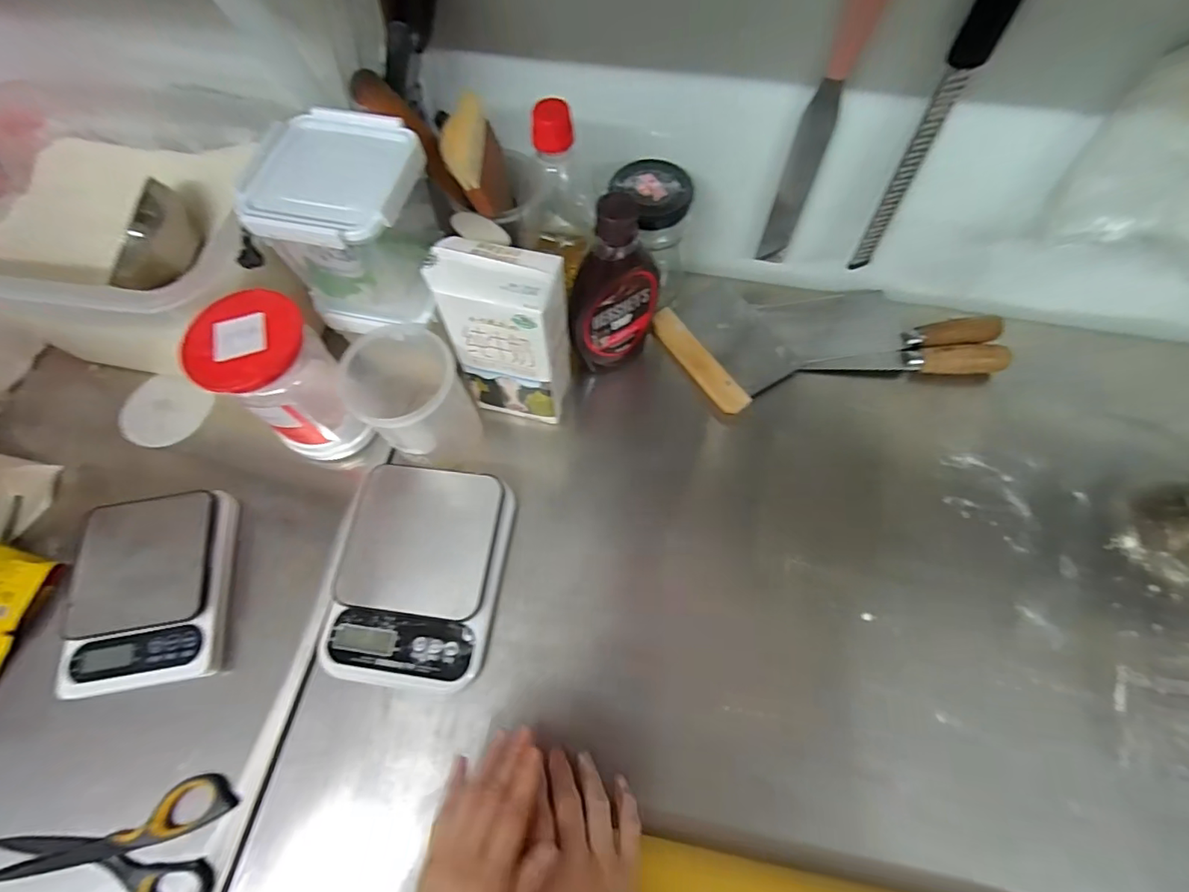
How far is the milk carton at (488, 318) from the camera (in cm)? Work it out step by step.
Edge pixels: (496, 245), (496, 411)
Actual size: about 15.7 cm
Size in the image = 411 - 245 = 166 px
Focal length: about 540 px
Depth = focal length * actual size / size in the image = 540 * 15.7 / 166 = 51.1 cm
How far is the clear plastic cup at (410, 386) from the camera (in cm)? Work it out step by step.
Edge pixels: (340, 394), (470, 395)
Actual size: about 12.8 cm
Size in the image = sqrt((470 - 340)^2 + (395 - 394)^2) = 130 px
Depth = focal length * actual size / size in the image = 540 * 12.8 / 130 = 53.2 cm
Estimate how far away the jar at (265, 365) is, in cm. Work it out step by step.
Edge pixels: (196, 315), (374, 436)
Actual size: about 20.4 cm
Size in the image = sqrt((374 - 196)^2 + (436 - 315)^2) = 215 px
Depth = focal length * actual size / size in the image = 540 * 20.4 / 215 = 51.2 cm
